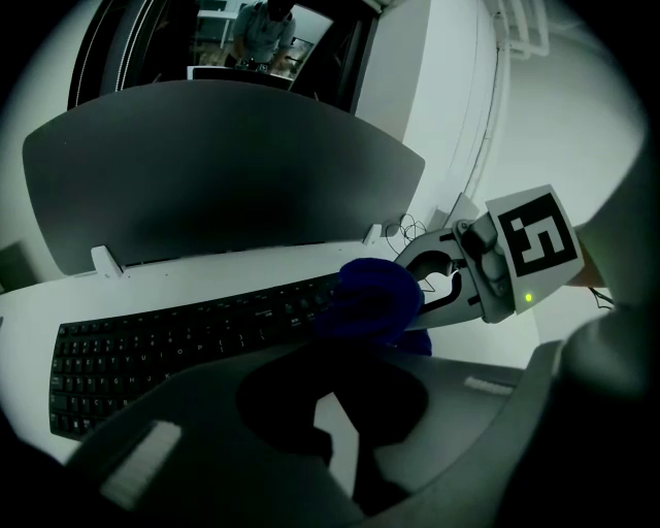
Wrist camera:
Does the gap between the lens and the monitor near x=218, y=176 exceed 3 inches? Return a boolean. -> true
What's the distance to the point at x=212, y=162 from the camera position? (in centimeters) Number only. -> 15.2
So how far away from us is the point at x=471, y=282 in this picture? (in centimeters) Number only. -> 12.0
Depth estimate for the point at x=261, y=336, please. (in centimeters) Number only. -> 13.4
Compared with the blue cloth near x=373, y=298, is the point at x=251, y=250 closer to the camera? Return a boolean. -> false
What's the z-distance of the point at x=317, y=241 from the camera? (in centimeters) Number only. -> 33.9
